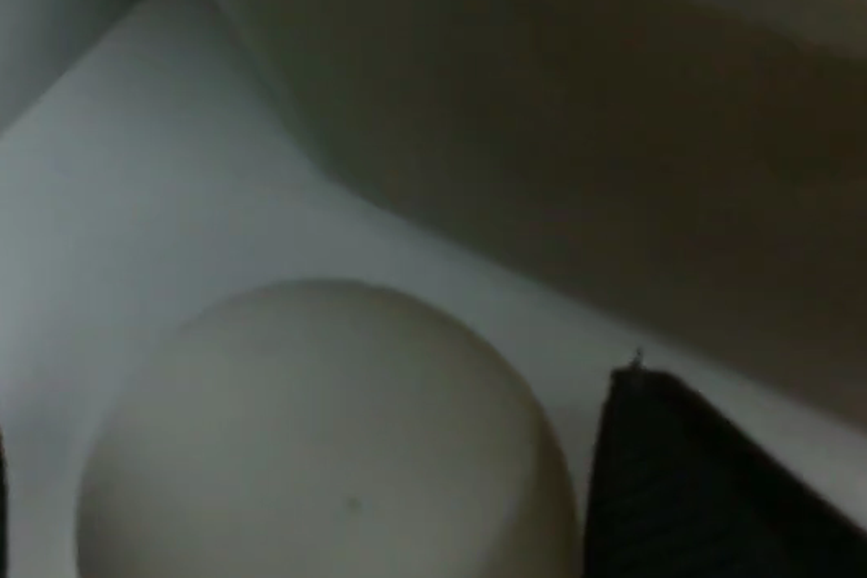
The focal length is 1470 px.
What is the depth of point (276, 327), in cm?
12.1
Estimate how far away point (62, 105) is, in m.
0.190
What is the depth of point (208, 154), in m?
0.182
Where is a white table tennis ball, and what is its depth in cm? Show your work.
Position in the image: (330, 526)
Edge pixels: (84, 480), (570, 480)
Apparent span = 570 − 84 = 486 px
True span ≈ 3.9 cm
Distance = focal length × true span ÷ apparent span = 1470 × 3.9 ÷ 486 = 11.8 cm
